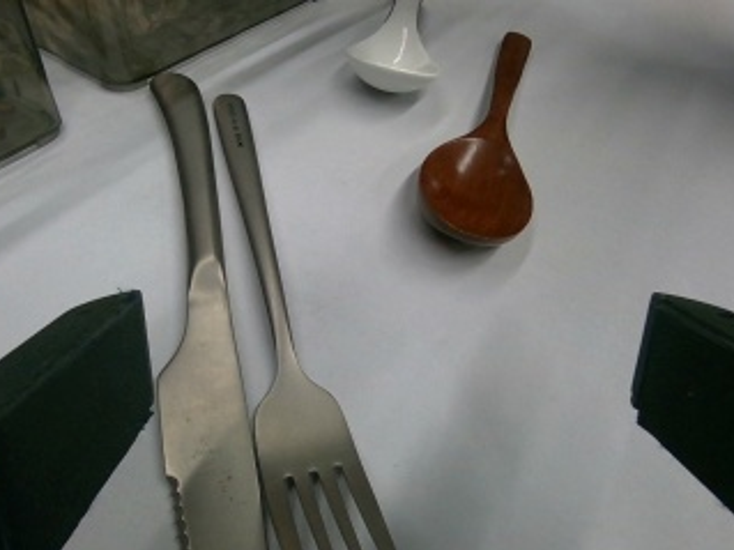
Q: Depth comparison between point 447,199 and point 707,159: which is farther?
A: point 707,159
Q: Need depth of point 51,47 from the camera. I need it in millimetres. Just the number.
A: 202
Q: What depth does the camera see point 440,341 at? I need it in millimetres. Just the number.
A: 149
Q: Point 81,394 vs point 461,187: is the first one nearer the camera?
A: yes
Q: At what distance from the camera does point 396,35 appear? I need it in millimetres. Just the number.
A: 245
Q: Not the pixel distance, the real one: how far is point 440,341 from point 396,35? I need it in millimetres. Just the number.
A: 167
